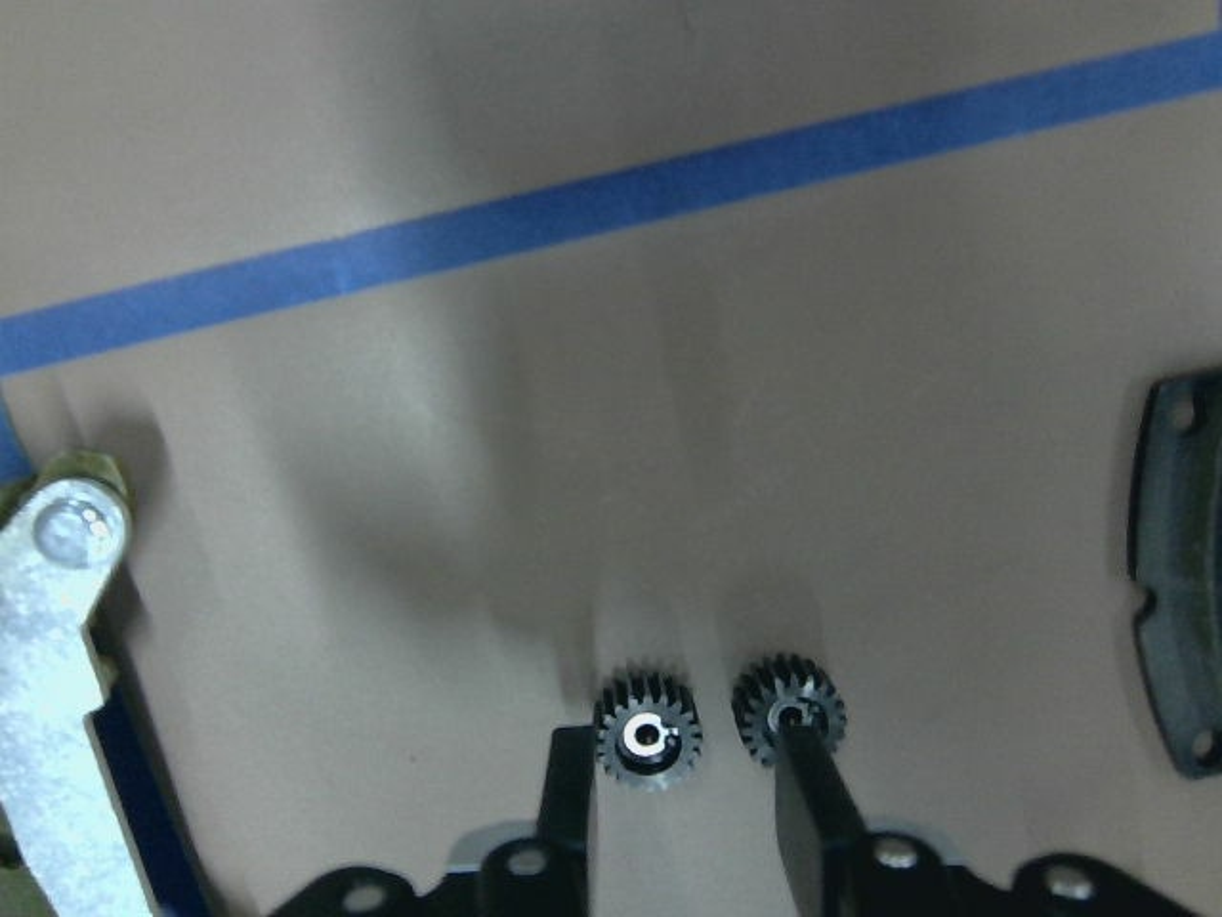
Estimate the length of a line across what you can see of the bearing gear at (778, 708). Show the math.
True span ≈ 2.1 cm
Endpoints: (735, 719), (837, 695)
Span in the image = sqrt((837 - 735)^2 + (719 - 695)^2) = 105 px
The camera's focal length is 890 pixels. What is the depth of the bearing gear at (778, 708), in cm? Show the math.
Depth = focal length * true span / span in the image = 890 * 2.1 / 105 = 17.8 cm
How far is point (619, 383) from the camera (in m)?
0.166
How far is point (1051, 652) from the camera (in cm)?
18.5
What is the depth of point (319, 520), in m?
0.168
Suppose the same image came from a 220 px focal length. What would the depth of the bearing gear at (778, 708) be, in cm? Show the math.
Depth = focal length * true span / span in the image = 220 * 2.1 / 105 = 4.4 cm
